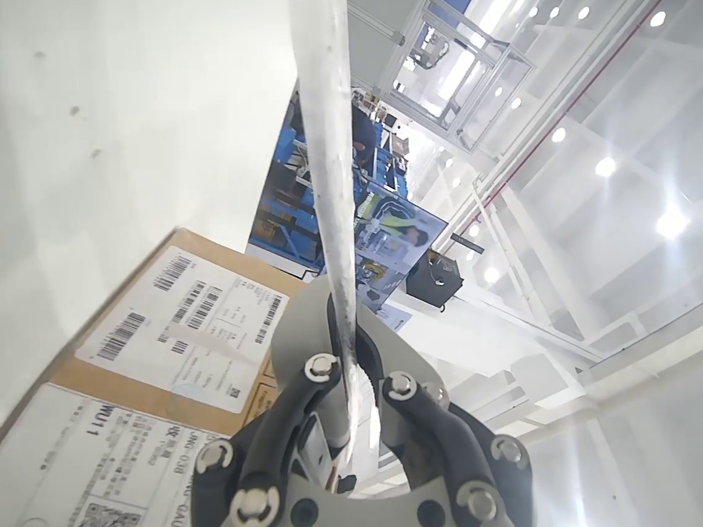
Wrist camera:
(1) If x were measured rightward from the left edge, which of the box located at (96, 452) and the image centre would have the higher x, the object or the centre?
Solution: The centre.
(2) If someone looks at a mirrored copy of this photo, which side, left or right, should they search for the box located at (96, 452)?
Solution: Right.
